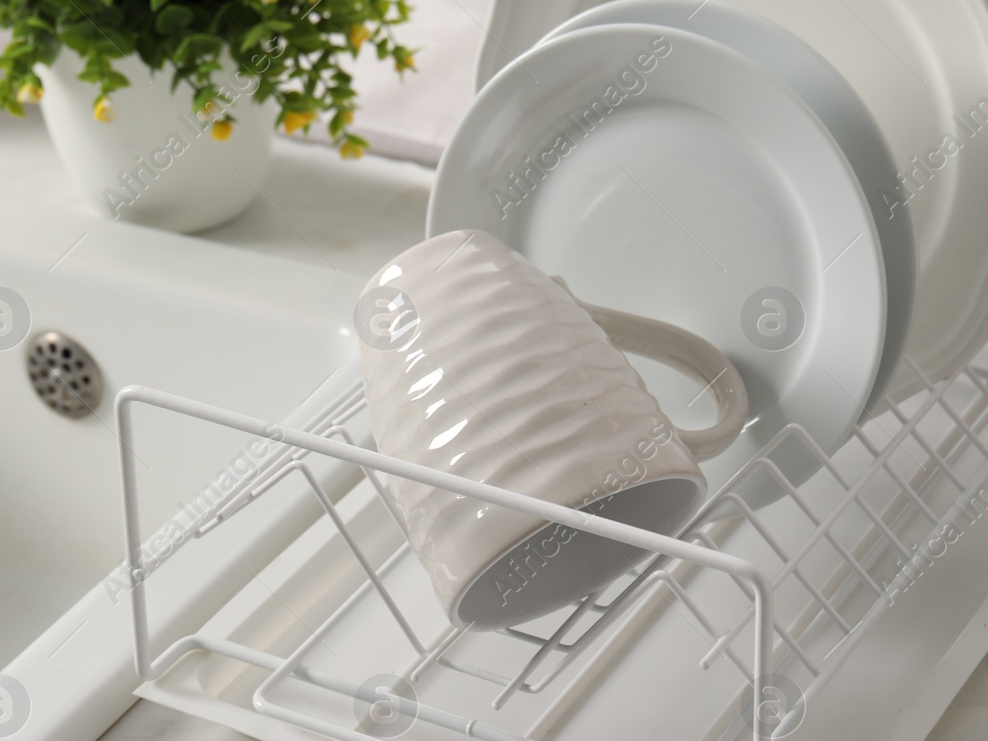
Which is closest to the camera between the spot at <67, 326> and the white ceramic mug?
Answer:
the white ceramic mug
Please compute the straight-line distance between the spot at <67, 35> and the white ceramic mug at <525, 422>.
Answer:
42.1 cm
I'm wondering how far the mug handle at <683, 361> is from the white ceramic pot at <155, 147>.
Answer:
37.9 cm
The spot at <173, 254> is further than the spot at <984, 80> by how much?
Answer:
24.9 cm
